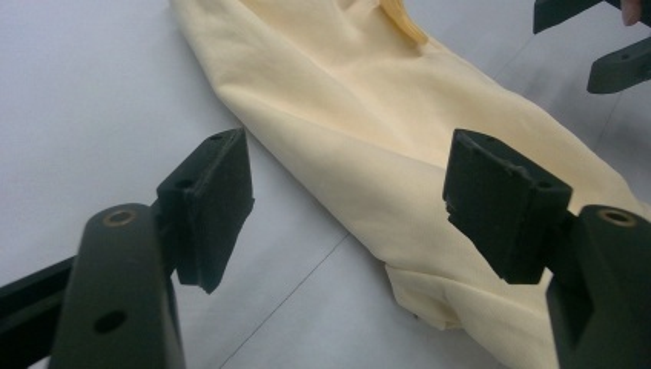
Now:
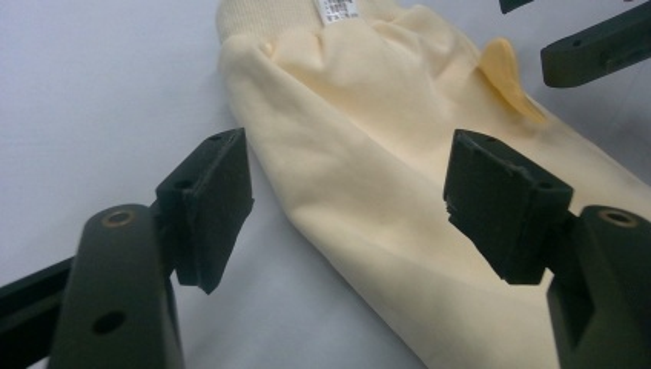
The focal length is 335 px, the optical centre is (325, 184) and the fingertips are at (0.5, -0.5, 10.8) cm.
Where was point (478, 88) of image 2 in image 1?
[379, 20]
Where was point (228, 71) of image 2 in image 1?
out of view
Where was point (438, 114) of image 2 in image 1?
[347, 38]
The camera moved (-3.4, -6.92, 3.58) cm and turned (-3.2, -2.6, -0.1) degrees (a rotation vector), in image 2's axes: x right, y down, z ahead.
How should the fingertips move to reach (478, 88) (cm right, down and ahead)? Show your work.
Match in image 1: (379, 20)
Lens distortion: small
With the camera's turn undone = (379, 20) rotated by (3.2, 2.6, 0.1) degrees = (397, -5)
Parallax in y = -5 − 88 = -93 px
Pixels from centre = -5 − 184 = -189 px
Depth = (focal length × move down − pixels from centre × move ahead) / parallax = (335 × (-6.92) − (-189) × 3.58) / (-93) = (-2318.2 − (-676.62)) / (-93) = -1641.58 / (-93) = 17.7 cm
Right of the camera = (x − centre x) × depth / focal length = (478 − 325) × 17.7 / 335 = 8.1 cm
Down from the camera = (y − centre y) × depth / focal length = (88 − 184) × 17.7 / 335 = -5.1 cm
From the fingertips = (right, down, depth) − fingertips = (8.1, -5.1, 17.7) − (0.5, -0.5, 10.8) = (7.6, -4.6, 6.9) cm
Between the fingers? no
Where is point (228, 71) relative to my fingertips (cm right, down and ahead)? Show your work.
Match in image 1: out of view, so can't triangulate
Estimated depth ≈ 13.1 cm
Right of the camera = (x − centre x) × depth / focal length = (228 − 325) × 13.1 / 335 = -3.8 cm
Down from the camera = (y − centre y) × depth / focal length = (71 − 184) × 13.1 / 335 = -4.4 cm
From the fingertips = (right, down, depth) − fingertips = (-3.8, -4.4, 13.1) − (0.5, -0.5, 10.8) = (-4.3, -3.9, 2.3) cm
Between the fingers? no
